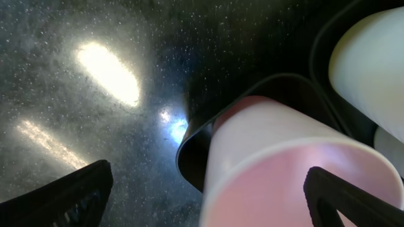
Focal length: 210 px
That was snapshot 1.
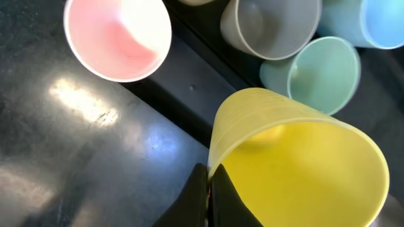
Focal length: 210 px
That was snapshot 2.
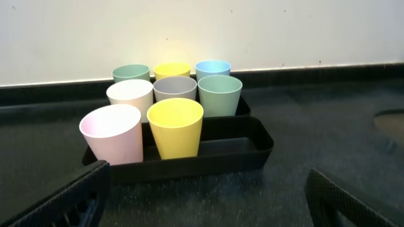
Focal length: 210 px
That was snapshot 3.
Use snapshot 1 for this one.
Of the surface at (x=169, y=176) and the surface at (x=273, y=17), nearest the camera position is the surface at (x=273, y=17).
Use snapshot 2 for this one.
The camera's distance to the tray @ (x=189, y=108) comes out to 266 millimeters.
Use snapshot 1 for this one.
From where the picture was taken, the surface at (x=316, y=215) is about 88 millimeters away.
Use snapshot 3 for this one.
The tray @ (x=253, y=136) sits 345 millimeters from the camera.
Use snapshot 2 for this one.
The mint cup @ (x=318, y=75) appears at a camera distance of 237 millimeters.
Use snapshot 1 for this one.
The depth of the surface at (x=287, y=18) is 142 millimeters.
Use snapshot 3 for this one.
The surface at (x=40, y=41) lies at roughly 410 millimeters from the camera.
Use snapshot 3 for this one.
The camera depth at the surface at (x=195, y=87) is 351 millimeters.
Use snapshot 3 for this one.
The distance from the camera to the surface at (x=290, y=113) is 433 millimeters.
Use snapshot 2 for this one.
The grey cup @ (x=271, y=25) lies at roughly 247 millimeters from the camera.
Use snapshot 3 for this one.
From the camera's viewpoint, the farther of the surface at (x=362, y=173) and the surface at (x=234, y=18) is the surface at (x=234, y=18).
